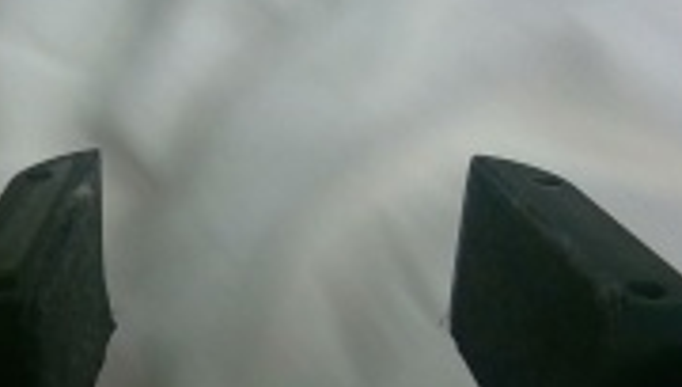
Input: which one closer to camera, the spot at pixel x=566, y=248 or the spot at pixel x=172, y=62?
Output: The spot at pixel x=566, y=248.
Input: which one closer to camera, the white cloth at x=543, y=24 or the spot at pixel x=164, y=373?
Output: The spot at pixel x=164, y=373.
Input: Estimate depth: the spot at pixel x=142, y=13. In inches, please.
Output: 8.1 inches.
Input: Say the depth of the spot at pixel x=376, y=210. In inches, please.
Output: 7.5 inches.
Input: In the actual world, the spot at pixel x=142, y=13 is how far from the white cloth at x=543, y=24? In inches, please.
Output: 4.1 inches.
Input: please estimate depth for the spot at pixel x=358, y=297
In inches, please.
Output: 7.1 inches.
Input: Say how far the spot at pixel x=376, y=210 is from the spot at pixel x=358, y=297. In inches, please.
Output: 0.9 inches.
Input: does the spot at pixel x=77, y=32 sit further than 10 inches away from the lens
(yes/no)
Output: No.
